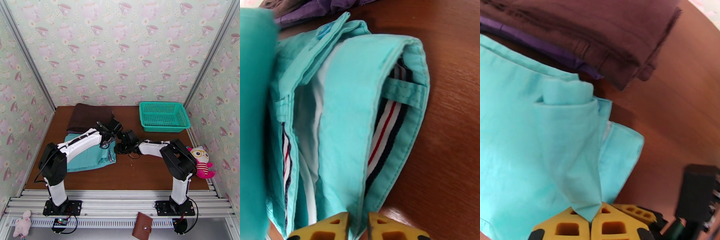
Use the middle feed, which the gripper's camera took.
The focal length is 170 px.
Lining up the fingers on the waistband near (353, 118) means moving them 0.6 cm to the left and 5.5 cm up.
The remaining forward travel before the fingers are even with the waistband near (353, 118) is 1.2 cm.
